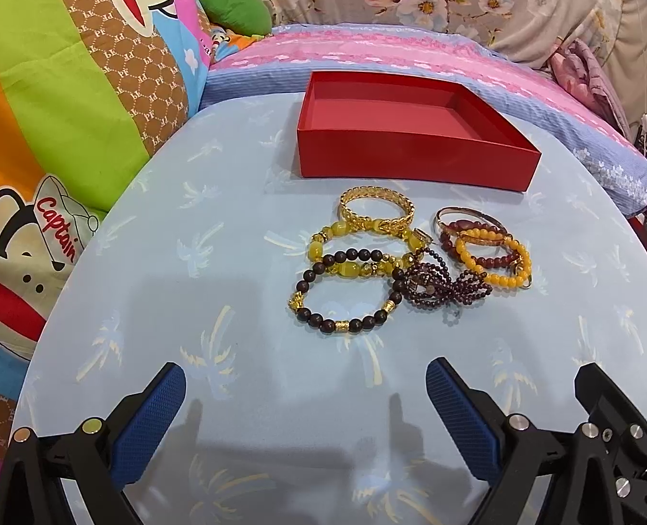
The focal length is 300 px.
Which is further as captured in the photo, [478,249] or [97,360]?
[478,249]

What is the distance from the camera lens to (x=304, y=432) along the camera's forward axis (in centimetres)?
13.1

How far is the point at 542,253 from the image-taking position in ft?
0.679

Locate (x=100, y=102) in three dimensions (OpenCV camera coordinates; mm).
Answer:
(-257, -195, 234)

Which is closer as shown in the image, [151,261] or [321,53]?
[151,261]

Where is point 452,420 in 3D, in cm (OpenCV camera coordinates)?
(4.6, 5.5, 8.6)

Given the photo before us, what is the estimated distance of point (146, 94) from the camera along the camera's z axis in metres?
0.302

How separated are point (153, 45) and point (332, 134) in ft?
1.129

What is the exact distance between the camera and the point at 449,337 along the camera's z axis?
0.537 feet

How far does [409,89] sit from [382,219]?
31.2 cm

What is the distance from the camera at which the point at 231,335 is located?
166 millimetres

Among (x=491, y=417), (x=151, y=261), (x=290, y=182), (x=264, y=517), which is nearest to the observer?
(x=491, y=417)

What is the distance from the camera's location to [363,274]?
0.194 meters

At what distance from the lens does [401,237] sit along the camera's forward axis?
21.7cm

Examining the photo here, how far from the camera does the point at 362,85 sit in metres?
0.395

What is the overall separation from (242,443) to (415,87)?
49.2cm

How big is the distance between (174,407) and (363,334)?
110mm

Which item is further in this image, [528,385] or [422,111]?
[422,111]

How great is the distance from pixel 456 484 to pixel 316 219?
0.205 meters

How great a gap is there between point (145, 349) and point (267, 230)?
0.125 metres

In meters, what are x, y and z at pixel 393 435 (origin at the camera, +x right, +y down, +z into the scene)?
(0.037, 0.087, 0.128)

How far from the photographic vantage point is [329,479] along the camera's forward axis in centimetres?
11.4

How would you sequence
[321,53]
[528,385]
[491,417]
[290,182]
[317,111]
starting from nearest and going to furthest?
[491,417]
[528,385]
[290,182]
[317,111]
[321,53]
